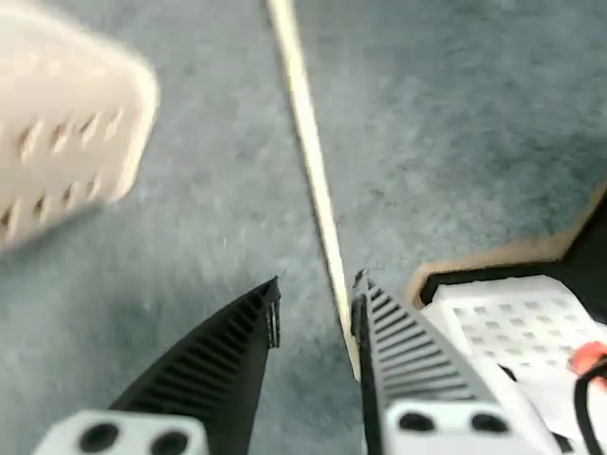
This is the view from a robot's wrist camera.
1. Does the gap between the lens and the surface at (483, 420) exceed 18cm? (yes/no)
No.
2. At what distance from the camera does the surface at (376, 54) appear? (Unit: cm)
18cm.
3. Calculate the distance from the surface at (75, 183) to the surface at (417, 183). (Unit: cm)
14cm.
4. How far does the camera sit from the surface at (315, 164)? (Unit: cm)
19cm.
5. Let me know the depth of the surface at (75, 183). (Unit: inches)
6in.
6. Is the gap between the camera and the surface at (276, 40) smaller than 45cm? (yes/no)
Yes.
